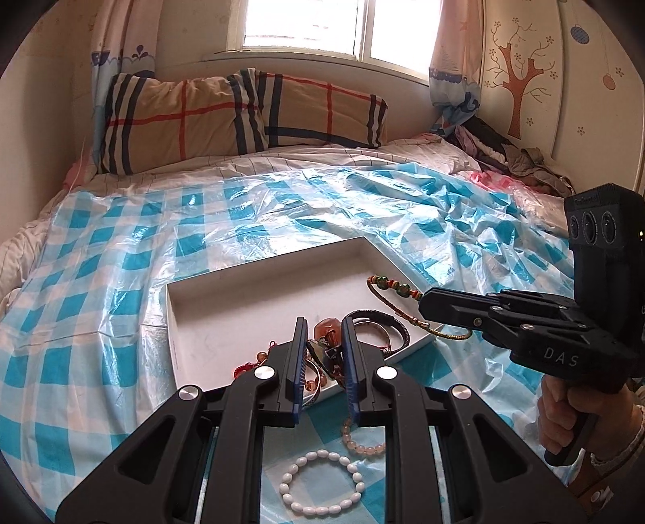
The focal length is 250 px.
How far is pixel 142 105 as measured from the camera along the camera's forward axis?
1.801 ft

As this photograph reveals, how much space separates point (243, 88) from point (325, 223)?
2.263ft

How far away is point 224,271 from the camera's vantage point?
0.292 metres

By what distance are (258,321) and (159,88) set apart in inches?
35.16

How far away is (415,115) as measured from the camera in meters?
1.115

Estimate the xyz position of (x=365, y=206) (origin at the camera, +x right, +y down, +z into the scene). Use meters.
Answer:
(0.102, -0.129, 0.554)

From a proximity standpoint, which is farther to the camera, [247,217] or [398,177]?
[398,177]

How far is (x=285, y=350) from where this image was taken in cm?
9.7

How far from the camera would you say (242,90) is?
28.22 inches

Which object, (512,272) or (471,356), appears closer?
(471,356)

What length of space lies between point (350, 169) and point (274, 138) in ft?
1.096

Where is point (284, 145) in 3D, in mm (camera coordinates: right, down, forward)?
(-135, -441, 855)

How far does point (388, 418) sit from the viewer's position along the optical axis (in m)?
0.065

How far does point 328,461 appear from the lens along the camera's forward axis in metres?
0.161

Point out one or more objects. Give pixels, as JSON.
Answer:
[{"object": "amber pendant", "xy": [327, 329]}]

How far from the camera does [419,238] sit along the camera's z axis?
1.413ft

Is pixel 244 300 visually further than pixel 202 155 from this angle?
No

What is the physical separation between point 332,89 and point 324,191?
605mm
